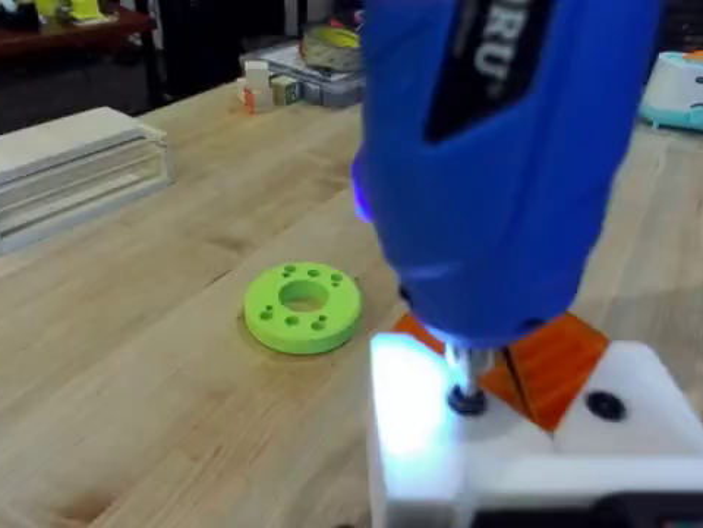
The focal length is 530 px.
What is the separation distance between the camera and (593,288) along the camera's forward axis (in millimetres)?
459

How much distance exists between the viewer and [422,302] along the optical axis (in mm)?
98

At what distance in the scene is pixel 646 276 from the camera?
18.79 inches

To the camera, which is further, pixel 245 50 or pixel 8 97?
pixel 8 97

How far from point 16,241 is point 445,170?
0.481 m

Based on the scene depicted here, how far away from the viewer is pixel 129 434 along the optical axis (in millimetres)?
320

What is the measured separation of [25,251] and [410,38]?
47.8cm

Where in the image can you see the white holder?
(501, 439)

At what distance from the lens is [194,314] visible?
0.407 m

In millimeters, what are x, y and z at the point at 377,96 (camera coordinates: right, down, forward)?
(4, -26, 83)

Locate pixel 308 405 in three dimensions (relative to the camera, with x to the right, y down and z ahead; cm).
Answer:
(-2.8, 9.2, 34.5)

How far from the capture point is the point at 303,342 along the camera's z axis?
1.206 feet

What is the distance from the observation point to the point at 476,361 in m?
0.114

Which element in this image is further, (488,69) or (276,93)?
(276,93)

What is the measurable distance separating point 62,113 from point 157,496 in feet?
9.892

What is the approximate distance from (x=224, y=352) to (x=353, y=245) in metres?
0.165

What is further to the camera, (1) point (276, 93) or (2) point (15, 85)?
(2) point (15, 85)

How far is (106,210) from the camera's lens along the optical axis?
1.671ft
